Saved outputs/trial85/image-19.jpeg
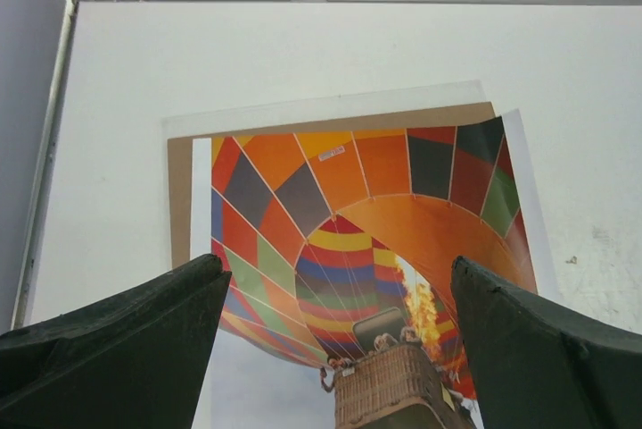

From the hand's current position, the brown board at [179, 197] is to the left.
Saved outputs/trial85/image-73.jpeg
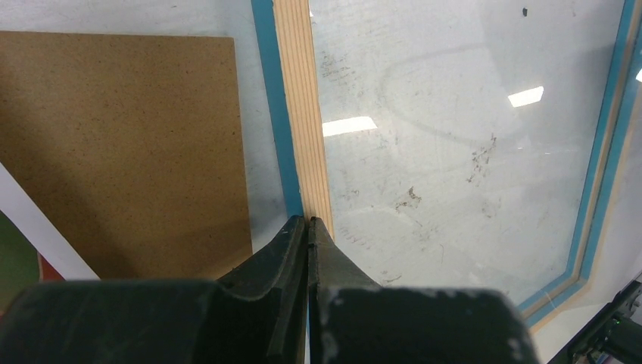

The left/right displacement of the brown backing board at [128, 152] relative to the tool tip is 6.5 cm to the left.
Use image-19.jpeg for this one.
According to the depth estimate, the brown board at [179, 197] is 33.0 cm from the camera.
